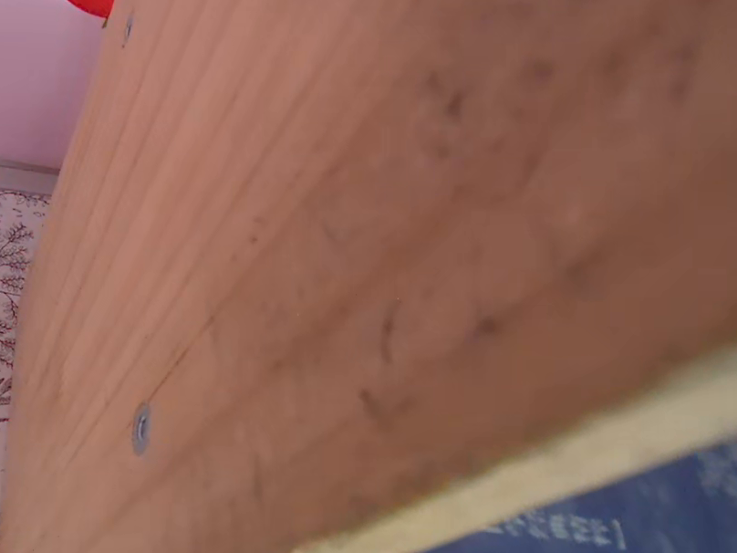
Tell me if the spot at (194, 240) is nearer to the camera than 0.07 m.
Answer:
No
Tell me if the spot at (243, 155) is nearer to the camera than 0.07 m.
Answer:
No
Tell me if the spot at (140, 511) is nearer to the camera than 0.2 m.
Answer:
Yes
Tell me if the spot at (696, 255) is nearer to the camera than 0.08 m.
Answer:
Yes
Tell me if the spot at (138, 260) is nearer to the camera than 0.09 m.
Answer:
No
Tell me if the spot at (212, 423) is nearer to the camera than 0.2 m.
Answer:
Yes
